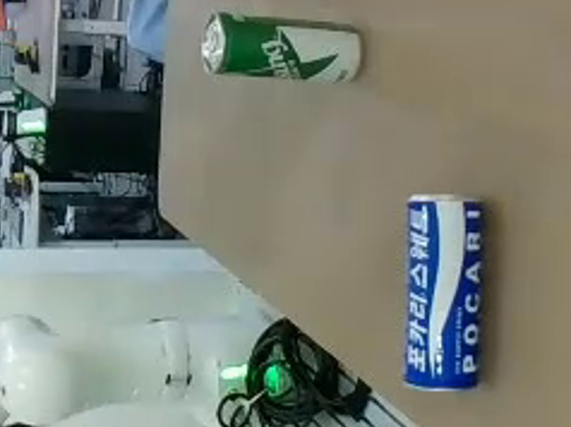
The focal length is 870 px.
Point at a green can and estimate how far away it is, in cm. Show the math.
Pixel: (243, 46)
Endpoints: (202, 41), (360, 55)
Apparent size = √((360 - 202)² + (55 - 41)²) = 159 px
Actual size ≈ 14.0 cm
Depth = focal length × actual size / apparent size = 870 × 14.0 / 159 = 76.6 cm
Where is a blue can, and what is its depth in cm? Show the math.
Pixel: (445, 226)
Endpoints: (442, 390), (447, 198)
Apparent size = √((447 - 442)² + (390 - 198)²) = 192 px
Actual size ≈ 12.9 cm
Depth = focal length × actual size / apparent size = 870 × 12.9 / 192 = 58.5 cm
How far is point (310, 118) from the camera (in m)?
0.828
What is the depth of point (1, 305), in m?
1.994
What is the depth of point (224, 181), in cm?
105.1
